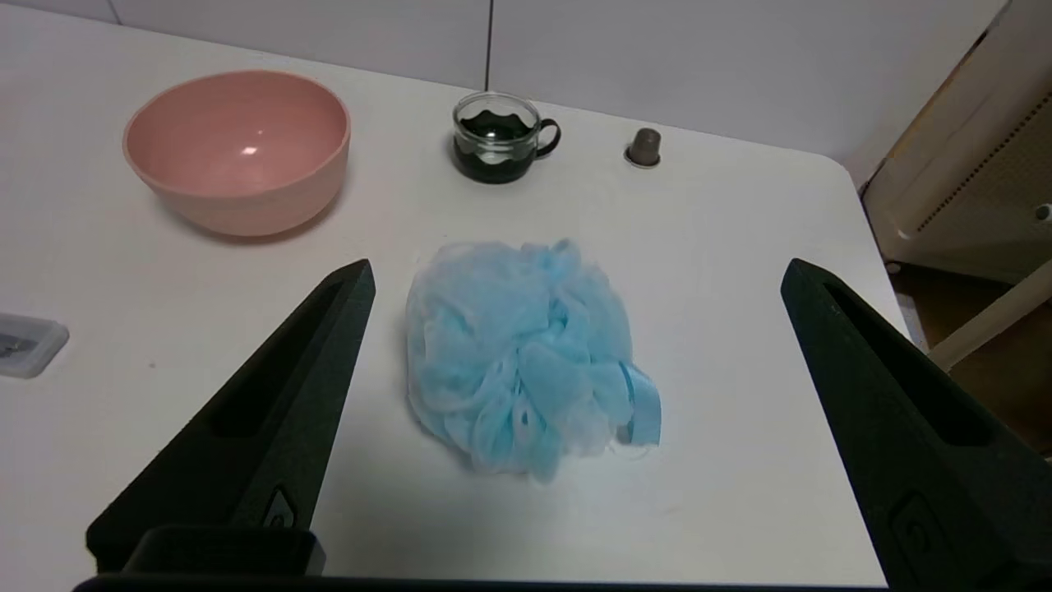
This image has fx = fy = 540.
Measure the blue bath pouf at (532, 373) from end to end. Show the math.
Real size ≈ 12.5 cm
Opposite edges: (528, 243), (536, 479)
Apparent size = √((536 - 528)² + (479 - 243)²) = 236 px
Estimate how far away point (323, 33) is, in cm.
54.7
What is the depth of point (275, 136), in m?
0.453
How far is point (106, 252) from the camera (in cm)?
38.8
